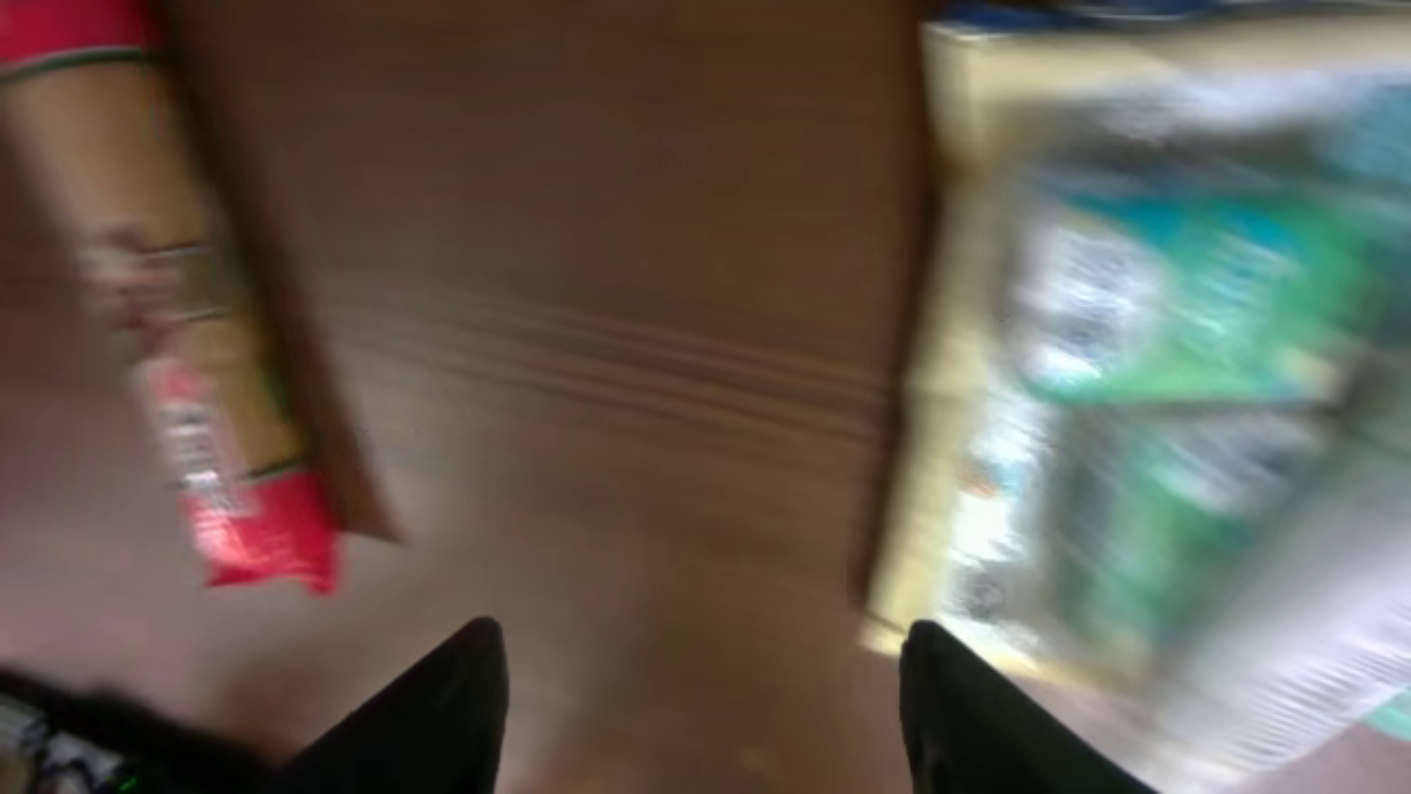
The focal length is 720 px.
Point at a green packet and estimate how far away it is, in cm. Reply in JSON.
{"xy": [1193, 294], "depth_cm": 17.4}
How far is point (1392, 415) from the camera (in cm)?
17.3
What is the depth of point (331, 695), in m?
0.43
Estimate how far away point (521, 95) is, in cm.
25.9
